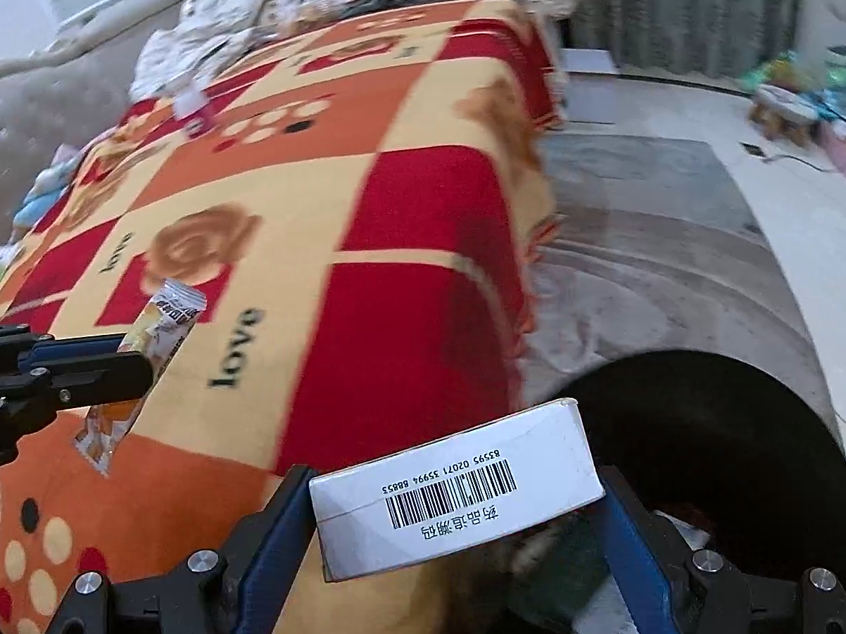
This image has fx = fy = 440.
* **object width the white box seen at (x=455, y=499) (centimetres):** 2.7
